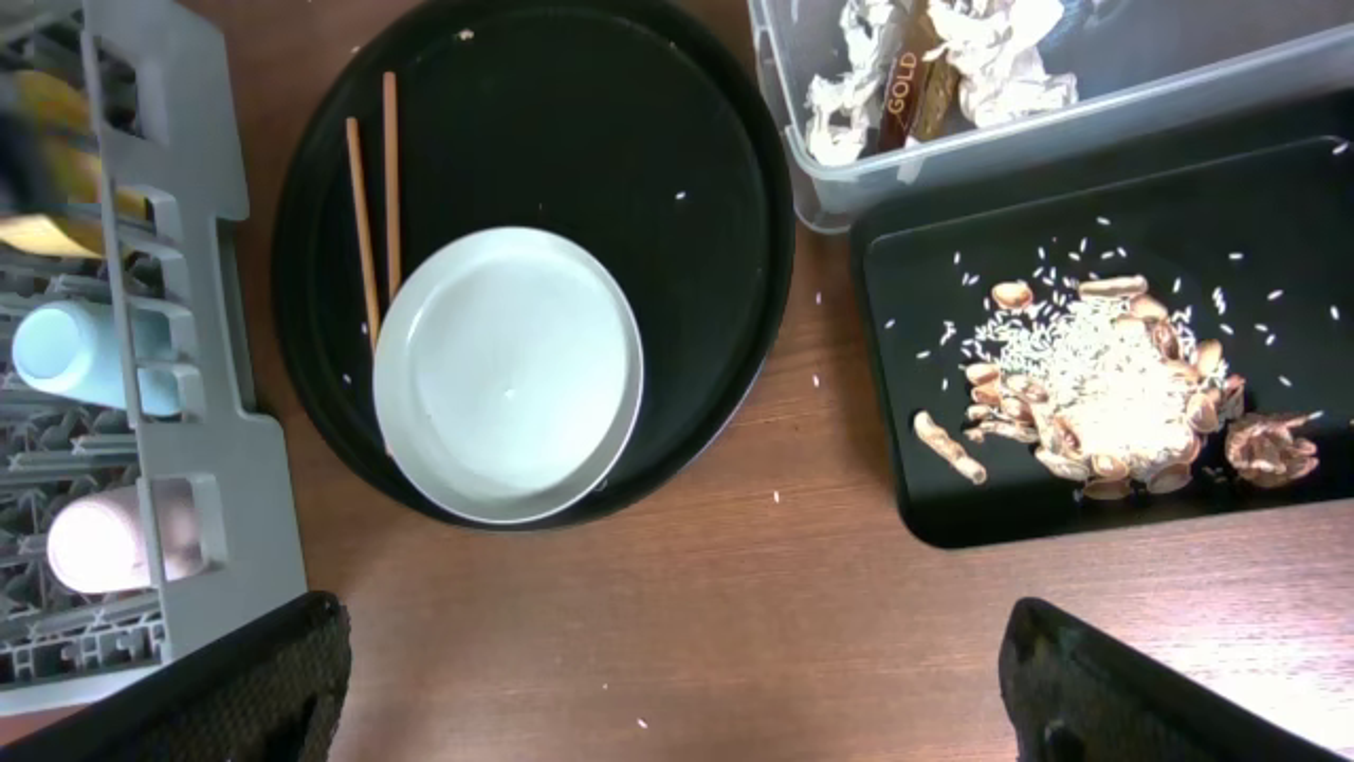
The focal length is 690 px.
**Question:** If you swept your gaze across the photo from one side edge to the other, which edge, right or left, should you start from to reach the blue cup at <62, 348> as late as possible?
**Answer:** right

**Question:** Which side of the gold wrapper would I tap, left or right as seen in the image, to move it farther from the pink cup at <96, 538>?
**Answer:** left

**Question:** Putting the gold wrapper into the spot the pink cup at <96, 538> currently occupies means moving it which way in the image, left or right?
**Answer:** left

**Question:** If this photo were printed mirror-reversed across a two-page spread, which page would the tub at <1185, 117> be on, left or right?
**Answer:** left

